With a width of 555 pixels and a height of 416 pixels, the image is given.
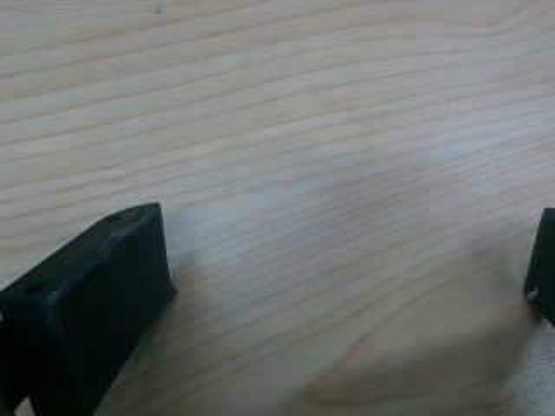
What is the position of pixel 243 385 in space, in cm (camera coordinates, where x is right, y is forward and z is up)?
(-0.8, 8.8, -4.1)

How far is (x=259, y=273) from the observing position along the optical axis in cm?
9.9

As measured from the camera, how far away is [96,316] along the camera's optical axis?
66 mm

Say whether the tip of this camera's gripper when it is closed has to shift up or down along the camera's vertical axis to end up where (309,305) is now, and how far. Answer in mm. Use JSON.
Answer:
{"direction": "down", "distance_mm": 17}

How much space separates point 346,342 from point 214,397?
1.30 inches

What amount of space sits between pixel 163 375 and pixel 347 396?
4.3 centimetres

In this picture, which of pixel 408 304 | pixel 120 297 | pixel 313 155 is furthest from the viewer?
pixel 313 155

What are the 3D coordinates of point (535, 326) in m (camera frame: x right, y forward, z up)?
(0.064, 0.087, -0.030)

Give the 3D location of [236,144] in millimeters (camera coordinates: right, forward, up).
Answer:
(-12, 117, 19)

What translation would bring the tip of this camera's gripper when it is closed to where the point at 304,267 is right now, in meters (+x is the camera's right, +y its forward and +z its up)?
(-0.013, -0.013, -0.008)

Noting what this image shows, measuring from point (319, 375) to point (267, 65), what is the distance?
0.324 ft

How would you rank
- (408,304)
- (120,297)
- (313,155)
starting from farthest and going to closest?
(313,155) > (408,304) > (120,297)

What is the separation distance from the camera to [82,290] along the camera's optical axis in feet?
0.21

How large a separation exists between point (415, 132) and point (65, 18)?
0.438ft

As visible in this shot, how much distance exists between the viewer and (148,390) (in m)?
0.09

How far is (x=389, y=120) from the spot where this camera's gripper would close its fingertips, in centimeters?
3.9

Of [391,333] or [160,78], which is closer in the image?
[391,333]

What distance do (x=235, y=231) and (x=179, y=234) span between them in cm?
1.5

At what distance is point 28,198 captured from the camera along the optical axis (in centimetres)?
11.4

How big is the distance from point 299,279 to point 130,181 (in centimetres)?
5.7

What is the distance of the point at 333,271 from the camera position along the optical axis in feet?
0.32

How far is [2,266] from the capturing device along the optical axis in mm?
106

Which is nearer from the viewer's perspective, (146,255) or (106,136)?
(146,255)

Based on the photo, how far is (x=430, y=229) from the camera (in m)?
0.10

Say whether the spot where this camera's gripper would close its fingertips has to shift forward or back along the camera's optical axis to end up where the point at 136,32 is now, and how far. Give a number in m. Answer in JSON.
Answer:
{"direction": "forward", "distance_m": 0.028}

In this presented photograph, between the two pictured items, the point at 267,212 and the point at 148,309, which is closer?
the point at 148,309

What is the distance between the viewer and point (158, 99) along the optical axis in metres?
0.13
